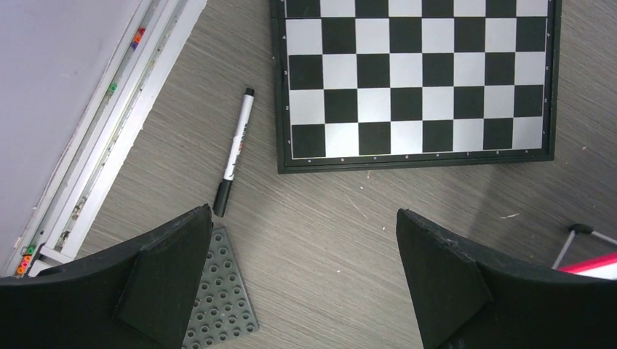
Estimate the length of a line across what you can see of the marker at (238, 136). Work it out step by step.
Actual span ≈ 14.1 cm
Endpoints: (217, 215), (251, 89)
Span in the image = √((251 - 217)² + (215 - 89)²) = 131 px
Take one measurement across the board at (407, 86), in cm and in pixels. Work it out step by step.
Actual span ≈ 31.1 cm
Endpoints: (275, 86), (556, 86)
Span in the image = 556 - 275 = 281 px
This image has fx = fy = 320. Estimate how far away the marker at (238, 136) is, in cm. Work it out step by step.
Distance = focal length × actual span / span in the image = 320 × 14.1 / 131 = 34.4 cm
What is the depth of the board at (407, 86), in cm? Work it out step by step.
Distance = focal length × actual span / span in the image = 320 × 31.1 / 281 = 35.4 cm
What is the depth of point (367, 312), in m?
0.38
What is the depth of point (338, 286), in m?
0.37
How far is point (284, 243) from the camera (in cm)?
36.2
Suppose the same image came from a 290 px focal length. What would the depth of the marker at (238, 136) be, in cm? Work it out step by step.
Distance = focal length × actual span / span in the image = 290 × 14.1 / 131 = 31.2 cm
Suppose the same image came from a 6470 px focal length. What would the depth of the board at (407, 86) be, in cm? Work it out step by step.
Distance = focal length × actual span / span in the image = 6470 × 31.1 / 281 = 716.1 cm
